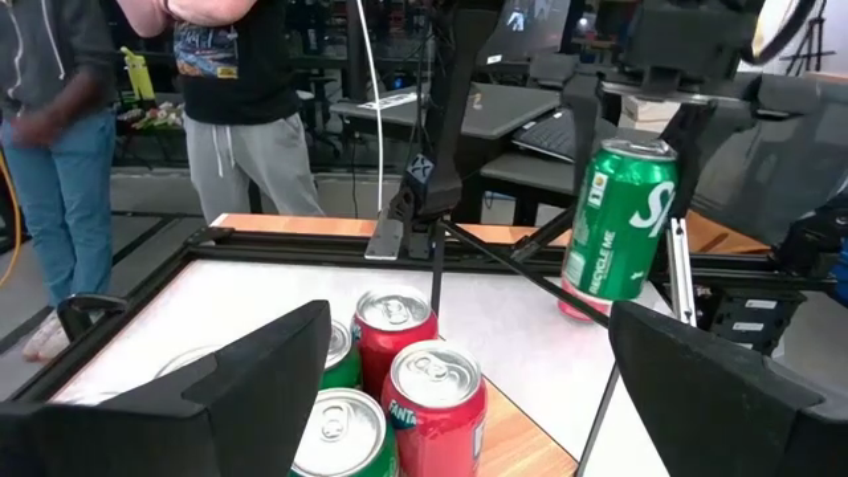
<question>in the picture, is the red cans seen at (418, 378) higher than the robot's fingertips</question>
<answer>No.</answer>
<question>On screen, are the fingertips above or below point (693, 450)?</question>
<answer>Above.</answer>
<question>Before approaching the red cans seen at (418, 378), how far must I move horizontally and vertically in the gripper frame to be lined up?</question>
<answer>Left 1.6 centimeters / down 10.4 centimeters.</answer>
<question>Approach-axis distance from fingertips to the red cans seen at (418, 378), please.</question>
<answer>~11.1 centimeters.</answer>
